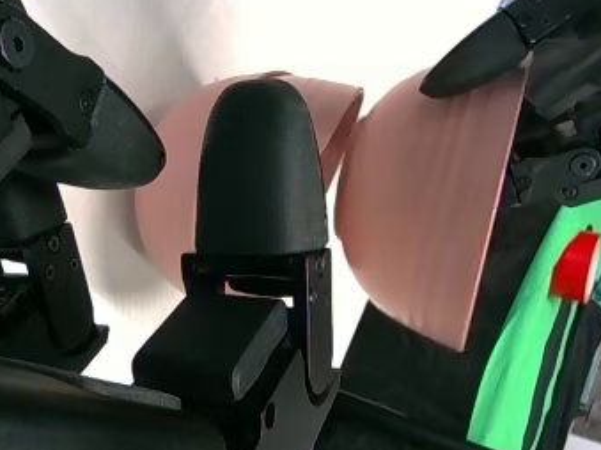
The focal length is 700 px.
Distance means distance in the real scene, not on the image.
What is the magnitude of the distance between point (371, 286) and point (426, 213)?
0.05 m

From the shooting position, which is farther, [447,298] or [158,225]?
[158,225]

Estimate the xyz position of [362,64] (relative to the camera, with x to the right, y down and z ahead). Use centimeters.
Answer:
(4.5, -11.9, 53.7)

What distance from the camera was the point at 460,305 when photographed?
0.844 ft

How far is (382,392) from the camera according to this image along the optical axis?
2.836 ft

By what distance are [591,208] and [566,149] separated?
2.653 feet

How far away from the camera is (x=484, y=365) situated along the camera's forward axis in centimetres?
84.9

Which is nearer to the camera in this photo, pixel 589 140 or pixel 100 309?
pixel 589 140

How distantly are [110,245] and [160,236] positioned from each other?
0.090 feet

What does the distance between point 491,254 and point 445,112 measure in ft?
2.16

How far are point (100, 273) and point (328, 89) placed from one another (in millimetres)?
132

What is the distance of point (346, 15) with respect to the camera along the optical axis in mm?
497

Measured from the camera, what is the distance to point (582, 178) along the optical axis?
9.66 inches

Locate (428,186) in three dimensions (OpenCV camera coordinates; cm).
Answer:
(4.6, -1.3, 26.1)

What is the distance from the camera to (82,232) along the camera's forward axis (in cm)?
30.3

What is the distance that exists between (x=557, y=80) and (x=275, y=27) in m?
0.69

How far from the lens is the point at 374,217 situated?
0.28 m

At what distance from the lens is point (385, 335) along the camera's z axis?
34.98 inches

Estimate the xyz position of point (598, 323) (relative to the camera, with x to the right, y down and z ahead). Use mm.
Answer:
(557, 186, 1348)

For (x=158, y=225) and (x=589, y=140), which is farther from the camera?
(x=158, y=225)

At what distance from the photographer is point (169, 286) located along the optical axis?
0.37 meters
